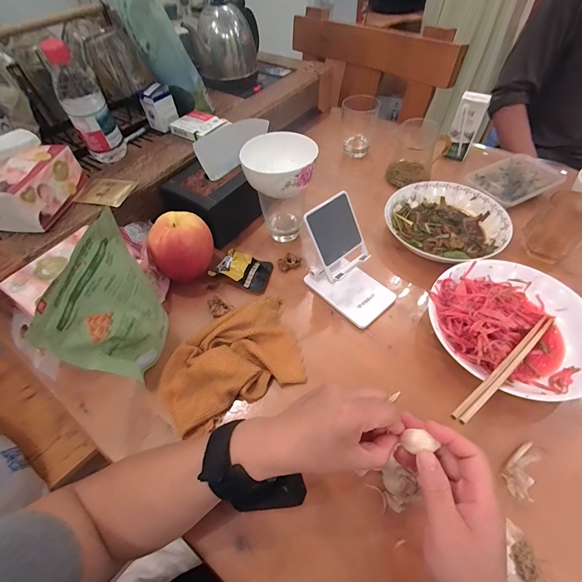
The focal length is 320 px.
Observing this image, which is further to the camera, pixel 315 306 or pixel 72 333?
pixel 315 306

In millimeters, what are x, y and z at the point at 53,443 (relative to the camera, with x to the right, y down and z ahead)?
(-486, 312, 651)

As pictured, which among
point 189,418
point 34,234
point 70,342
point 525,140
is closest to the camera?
point 70,342

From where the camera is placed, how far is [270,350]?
426 mm

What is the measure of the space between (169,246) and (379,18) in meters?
1.655

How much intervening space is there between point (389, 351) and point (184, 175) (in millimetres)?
437

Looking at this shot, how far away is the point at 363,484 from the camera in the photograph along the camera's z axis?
337 mm

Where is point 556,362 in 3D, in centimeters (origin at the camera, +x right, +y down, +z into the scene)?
(32.9, 8.9, 39.5)

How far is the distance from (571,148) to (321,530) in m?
1.135

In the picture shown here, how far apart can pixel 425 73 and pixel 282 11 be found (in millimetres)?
859

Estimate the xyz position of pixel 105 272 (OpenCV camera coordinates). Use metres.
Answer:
(-0.200, -0.020, 0.344)

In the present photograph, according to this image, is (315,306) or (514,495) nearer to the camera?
(514,495)

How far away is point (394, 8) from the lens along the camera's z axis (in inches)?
56.61

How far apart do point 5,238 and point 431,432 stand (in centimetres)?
57.2

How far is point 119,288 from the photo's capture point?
14.24 inches

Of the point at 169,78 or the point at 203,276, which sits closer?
the point at 203,276

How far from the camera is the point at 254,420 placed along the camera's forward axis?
0.976 feet

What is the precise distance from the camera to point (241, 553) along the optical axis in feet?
1.010

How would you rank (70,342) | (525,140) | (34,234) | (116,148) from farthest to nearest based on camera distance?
(525,140)
(116,148)
(34,234)
(70,342)

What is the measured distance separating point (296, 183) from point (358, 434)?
1.080 ft

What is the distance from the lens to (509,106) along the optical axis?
0.866 m

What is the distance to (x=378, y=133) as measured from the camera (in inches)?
27.04

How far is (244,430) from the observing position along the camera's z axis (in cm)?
28.7
